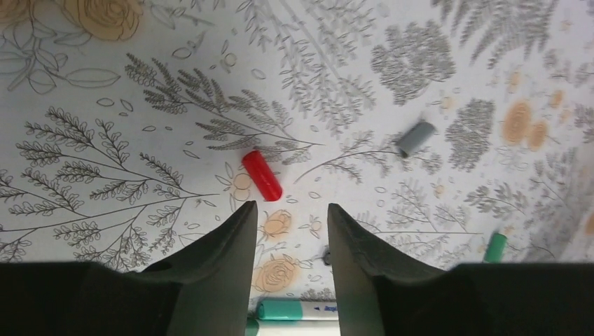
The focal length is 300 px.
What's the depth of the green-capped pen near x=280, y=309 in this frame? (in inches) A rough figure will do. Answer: around 8 inches
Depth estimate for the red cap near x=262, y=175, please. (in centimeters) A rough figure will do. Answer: around 17 centimeters
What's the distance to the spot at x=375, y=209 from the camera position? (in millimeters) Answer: around 228 millimeters
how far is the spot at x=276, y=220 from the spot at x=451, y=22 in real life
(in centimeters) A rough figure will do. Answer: around 18 centimeters
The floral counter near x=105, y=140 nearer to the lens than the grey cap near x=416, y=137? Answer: yes
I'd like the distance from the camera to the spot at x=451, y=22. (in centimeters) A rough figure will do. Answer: around 21 centimeters
